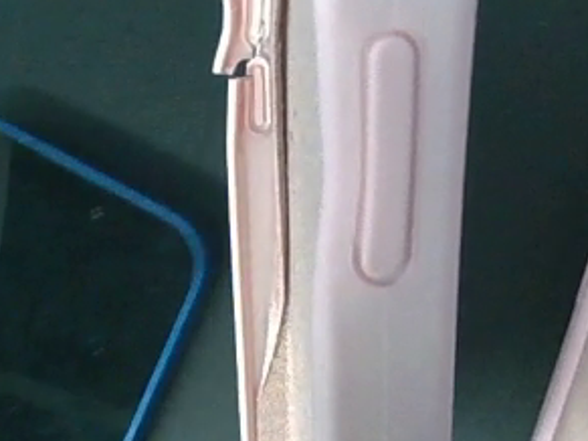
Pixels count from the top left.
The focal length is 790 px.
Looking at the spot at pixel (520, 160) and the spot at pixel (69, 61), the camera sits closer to the spot at pixel (520, 160).
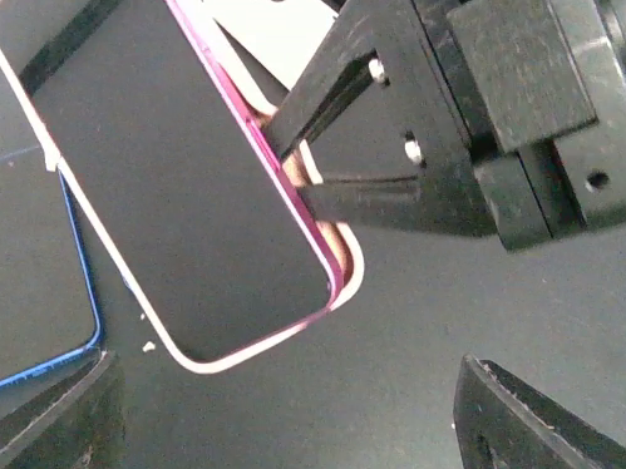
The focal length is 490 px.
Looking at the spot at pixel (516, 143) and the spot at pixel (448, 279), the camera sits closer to the spot at pixel (516, 143).
